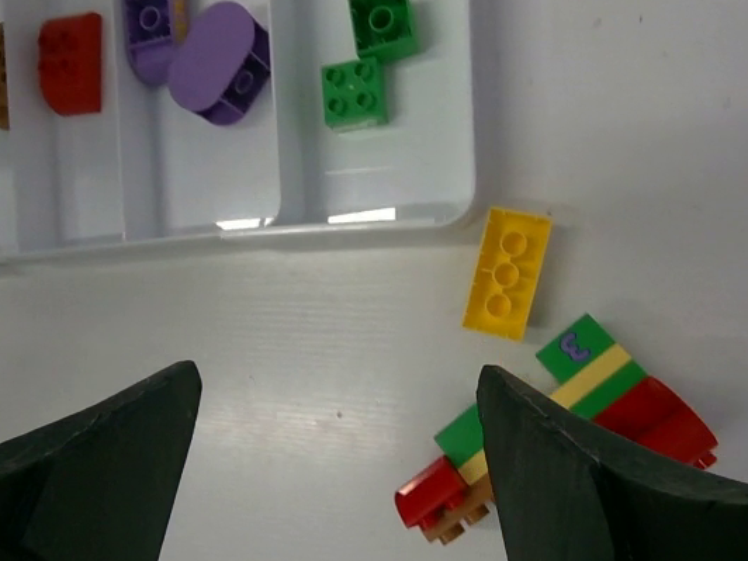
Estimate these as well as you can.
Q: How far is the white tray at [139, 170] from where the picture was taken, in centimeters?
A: 34 centimeters.
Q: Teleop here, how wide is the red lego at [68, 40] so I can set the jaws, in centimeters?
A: 4 centimeters.
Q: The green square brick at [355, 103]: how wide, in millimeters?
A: 33 millimeters.
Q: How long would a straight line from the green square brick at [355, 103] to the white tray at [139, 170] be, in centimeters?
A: 14 centimeters.
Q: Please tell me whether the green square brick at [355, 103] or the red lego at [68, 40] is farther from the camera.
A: The red lego.
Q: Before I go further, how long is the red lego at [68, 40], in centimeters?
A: 6 centimeters.
